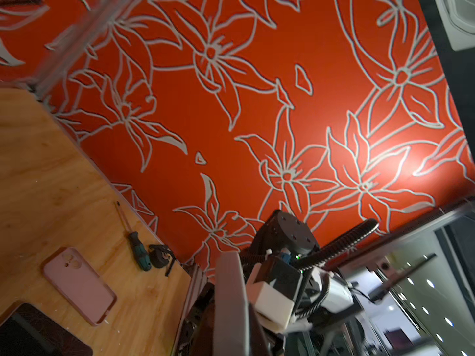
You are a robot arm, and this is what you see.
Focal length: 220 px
**If I push the phone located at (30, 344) from its right side, will it move away from the centre or toward the centre of the photo?
A. toward the centre B. away from the centre**
B

**The phone would fall on which page of a book spread, right or left, if the image is printed as-is?
A. left B. right**
A

**Which half of the photo should I crop off to remove the pink case located at (72, 275), left or right?
A. right B. left**
B

